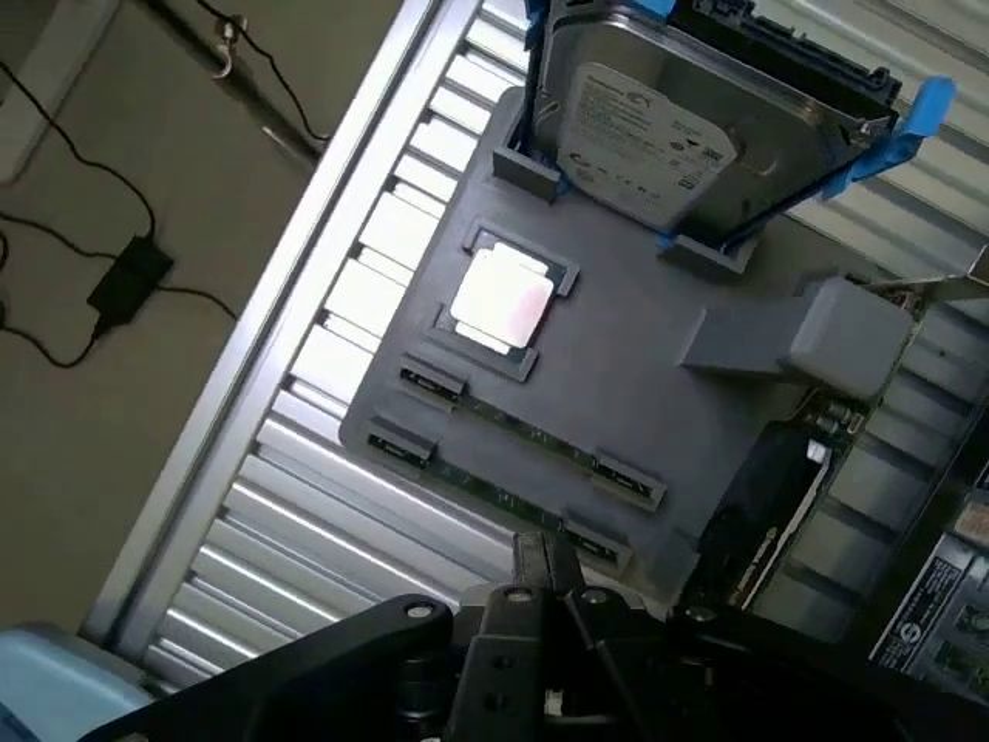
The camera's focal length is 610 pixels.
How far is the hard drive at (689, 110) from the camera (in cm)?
19.2
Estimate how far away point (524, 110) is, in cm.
25.0
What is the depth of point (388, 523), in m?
0.328
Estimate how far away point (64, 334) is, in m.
1.166
